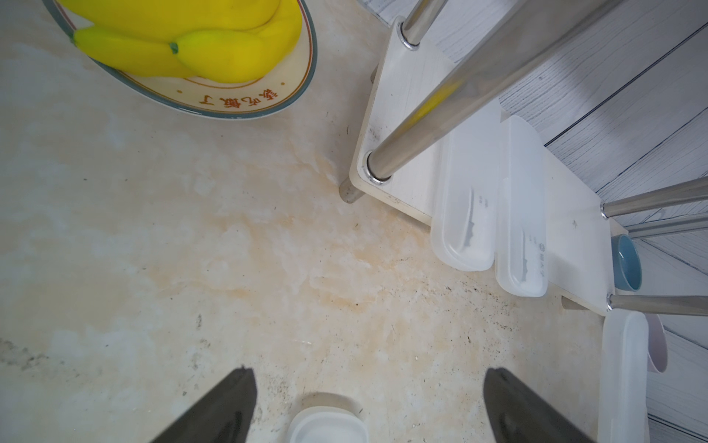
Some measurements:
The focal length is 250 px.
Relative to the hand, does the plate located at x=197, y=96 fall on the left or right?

left

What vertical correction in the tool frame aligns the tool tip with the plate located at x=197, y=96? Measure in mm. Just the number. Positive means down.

-92

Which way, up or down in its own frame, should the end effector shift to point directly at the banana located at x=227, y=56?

up

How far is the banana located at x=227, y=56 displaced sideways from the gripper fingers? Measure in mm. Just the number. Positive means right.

-99

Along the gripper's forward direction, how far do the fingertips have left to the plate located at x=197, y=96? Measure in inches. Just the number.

6.7

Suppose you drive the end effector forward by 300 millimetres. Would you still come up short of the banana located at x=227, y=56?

No

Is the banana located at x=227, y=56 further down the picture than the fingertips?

No

